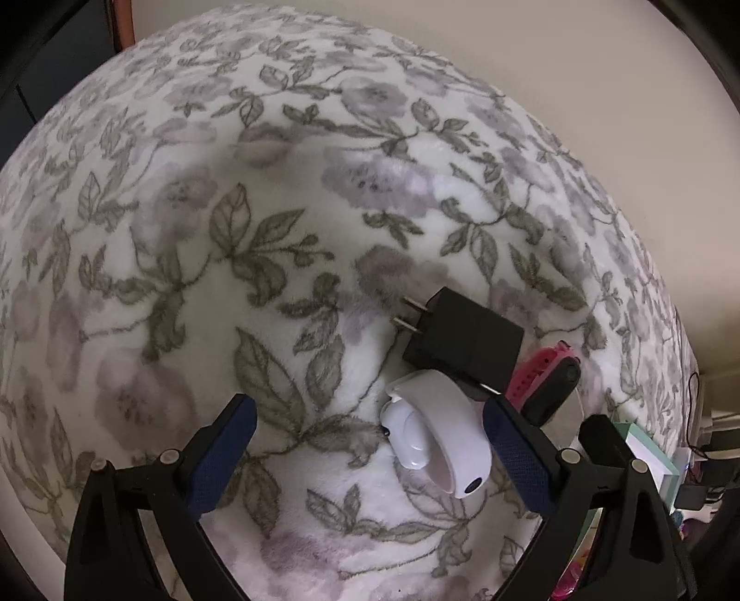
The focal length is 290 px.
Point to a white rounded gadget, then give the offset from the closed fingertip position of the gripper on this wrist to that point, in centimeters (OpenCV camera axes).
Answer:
[439,436], offset (2.8, 1.1, -2.9)

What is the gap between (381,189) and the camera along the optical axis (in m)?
0.168

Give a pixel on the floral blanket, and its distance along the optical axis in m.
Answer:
(194, 259), 0.133 m

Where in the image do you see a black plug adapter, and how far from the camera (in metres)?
(462, 339), 0.127 metres

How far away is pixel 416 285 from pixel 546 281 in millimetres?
107

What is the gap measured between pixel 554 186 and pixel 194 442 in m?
0.332

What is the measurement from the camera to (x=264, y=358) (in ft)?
0.431

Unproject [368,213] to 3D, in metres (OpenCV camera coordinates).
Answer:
(0.000, -0.063, 0.162)

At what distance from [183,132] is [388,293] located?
0.660 ft

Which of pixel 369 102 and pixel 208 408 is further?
pixel 369 102

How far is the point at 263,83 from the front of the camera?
17.6 cm

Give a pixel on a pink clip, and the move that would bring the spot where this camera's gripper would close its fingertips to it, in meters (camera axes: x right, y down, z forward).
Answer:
(541, 370), offset (0.091, -0.007, -0.002)

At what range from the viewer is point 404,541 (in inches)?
4.83

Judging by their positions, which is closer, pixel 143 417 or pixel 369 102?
pixel 143 417

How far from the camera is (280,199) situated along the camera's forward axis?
151mm

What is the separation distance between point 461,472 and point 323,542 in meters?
0.085

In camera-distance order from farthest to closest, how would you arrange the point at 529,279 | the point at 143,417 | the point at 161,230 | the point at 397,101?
1. the point at 397,101
2. the point at 529,279
3. the point at 161,230
4. the point at 143,417

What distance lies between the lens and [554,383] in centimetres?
11.3

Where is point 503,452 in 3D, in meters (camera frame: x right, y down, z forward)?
(0.050, 0.050, 0.089)

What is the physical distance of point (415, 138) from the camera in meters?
0.188

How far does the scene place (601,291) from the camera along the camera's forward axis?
0.197 metres
